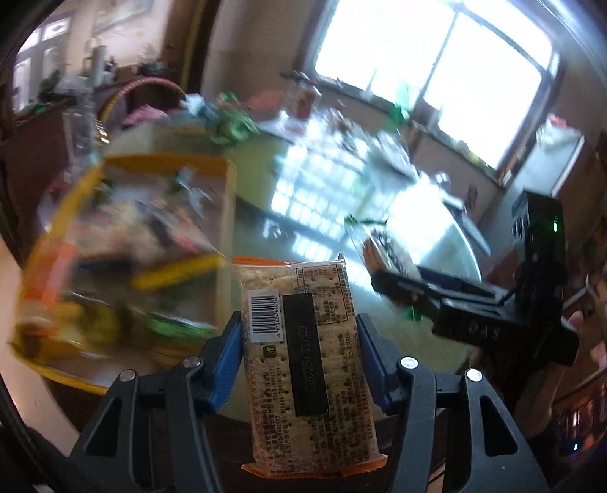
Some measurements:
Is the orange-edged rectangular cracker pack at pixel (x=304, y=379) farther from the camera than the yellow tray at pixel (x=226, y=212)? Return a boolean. False
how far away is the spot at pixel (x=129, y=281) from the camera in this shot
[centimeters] 16.9 cm.
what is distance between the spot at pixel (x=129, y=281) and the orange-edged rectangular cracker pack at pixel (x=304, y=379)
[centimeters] 17.7 cm.
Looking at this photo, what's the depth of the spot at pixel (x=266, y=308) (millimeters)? 106 mm.
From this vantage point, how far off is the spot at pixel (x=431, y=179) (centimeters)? 75.1 cm.
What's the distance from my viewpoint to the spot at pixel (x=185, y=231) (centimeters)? 20.2 cm.
